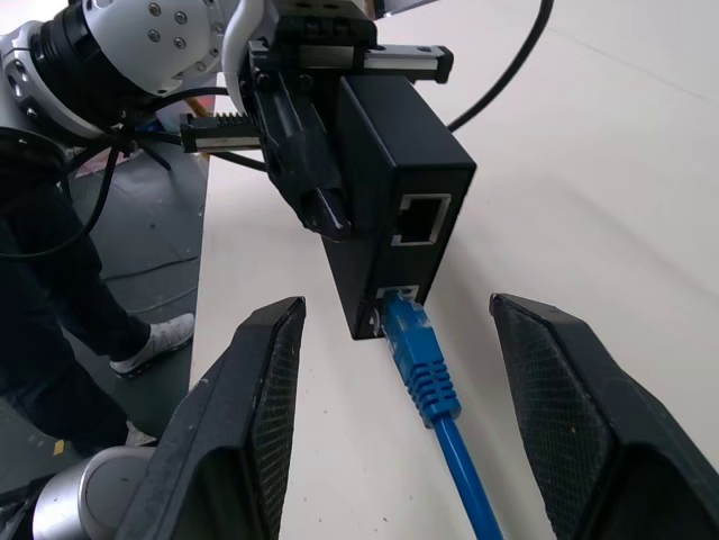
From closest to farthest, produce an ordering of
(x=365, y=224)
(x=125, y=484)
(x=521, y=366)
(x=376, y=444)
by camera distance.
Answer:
1. (x=521, y=366)
2. (x=365, y=224)
3. (x=376, y=444)
4. (x=125, y=484)

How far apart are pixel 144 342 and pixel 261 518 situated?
4.449 ft

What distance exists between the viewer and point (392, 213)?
103 mm

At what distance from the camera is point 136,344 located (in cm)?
124.7

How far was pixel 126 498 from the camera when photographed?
32.6cm

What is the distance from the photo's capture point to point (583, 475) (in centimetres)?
6.3

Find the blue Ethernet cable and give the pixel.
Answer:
[433, 388]

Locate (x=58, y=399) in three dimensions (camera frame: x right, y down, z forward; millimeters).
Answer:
(-610, 270, 907)

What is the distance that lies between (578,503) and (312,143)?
10.2cm

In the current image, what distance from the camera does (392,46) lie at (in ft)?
0.491

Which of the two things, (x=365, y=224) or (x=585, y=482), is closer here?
(x=585, y=482)

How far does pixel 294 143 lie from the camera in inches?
4.88

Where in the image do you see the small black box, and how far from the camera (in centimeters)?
[388, 214], 10.3 centimeters

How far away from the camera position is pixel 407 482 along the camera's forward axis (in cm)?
17.8

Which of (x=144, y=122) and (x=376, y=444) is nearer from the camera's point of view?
(x=376, y=444)

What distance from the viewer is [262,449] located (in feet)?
0.207

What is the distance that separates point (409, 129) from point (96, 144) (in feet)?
0.692

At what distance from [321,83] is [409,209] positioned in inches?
2.62

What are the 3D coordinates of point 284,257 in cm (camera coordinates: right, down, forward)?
(-4.6, -0.8, 29.5)
